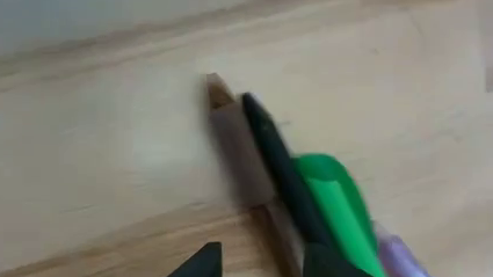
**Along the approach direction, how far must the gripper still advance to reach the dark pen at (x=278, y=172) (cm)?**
3.6

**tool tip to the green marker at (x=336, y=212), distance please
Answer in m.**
0.049

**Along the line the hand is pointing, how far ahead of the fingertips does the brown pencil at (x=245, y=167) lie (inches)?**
1.6

